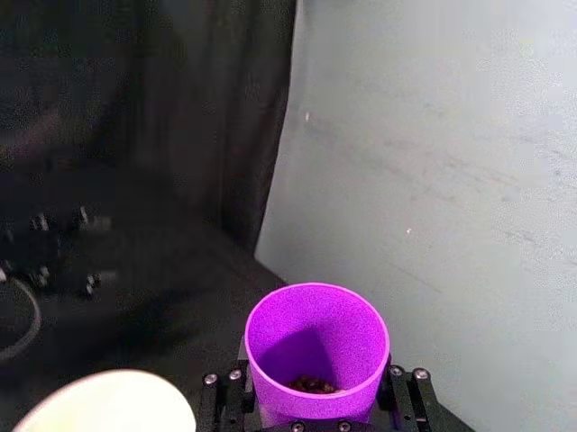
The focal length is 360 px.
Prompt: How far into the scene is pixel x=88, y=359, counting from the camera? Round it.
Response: 16 inches

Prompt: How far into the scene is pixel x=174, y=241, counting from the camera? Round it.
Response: 24 inches

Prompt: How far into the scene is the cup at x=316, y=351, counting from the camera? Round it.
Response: 6 inches

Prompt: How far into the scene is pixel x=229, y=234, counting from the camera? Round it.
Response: 40 inches

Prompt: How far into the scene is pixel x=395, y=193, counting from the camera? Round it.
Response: 29 inches

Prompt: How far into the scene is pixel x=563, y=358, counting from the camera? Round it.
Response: 23 inches

